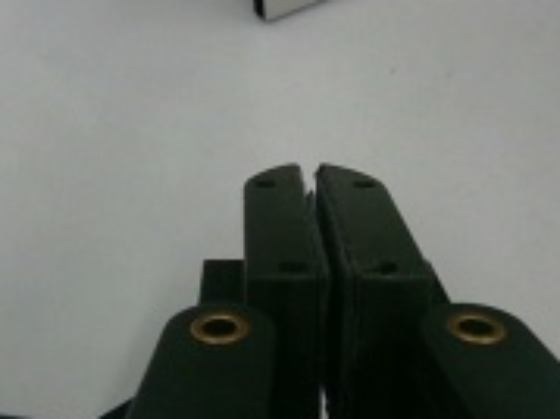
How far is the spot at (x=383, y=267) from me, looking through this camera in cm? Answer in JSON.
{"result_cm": 8.5}
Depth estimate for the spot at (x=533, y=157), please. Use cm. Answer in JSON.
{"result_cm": 16.1}
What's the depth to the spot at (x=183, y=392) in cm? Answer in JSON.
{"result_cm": 6.5}
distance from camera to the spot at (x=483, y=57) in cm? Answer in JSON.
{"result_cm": 17.3}
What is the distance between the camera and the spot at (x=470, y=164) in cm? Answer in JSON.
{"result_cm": 15.9}
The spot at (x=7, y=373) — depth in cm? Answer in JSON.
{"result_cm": 12.8}
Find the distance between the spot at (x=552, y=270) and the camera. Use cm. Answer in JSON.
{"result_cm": 14.7}
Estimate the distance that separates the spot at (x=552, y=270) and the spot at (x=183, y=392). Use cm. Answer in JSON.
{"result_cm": 10.7}
